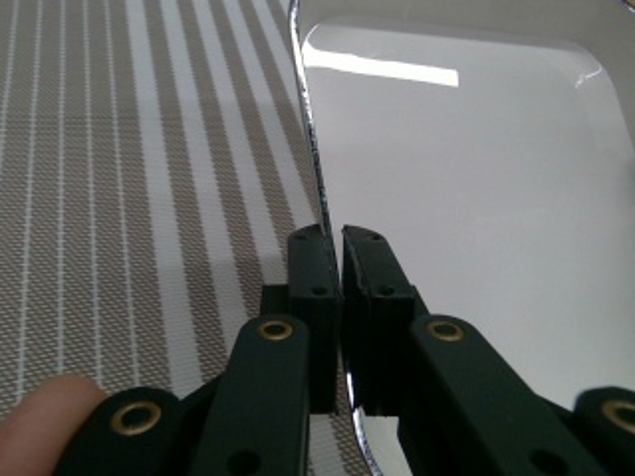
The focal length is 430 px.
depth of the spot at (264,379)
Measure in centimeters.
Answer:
6.0 centimeters
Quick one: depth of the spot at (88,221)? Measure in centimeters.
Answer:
18.5 centimeters
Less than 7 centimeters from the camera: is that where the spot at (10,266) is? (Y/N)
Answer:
N
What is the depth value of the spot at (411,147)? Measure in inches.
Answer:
5.5 inches
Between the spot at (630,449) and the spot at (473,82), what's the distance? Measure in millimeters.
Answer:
141 millimeters
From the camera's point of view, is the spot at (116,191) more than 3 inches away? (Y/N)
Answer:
Y
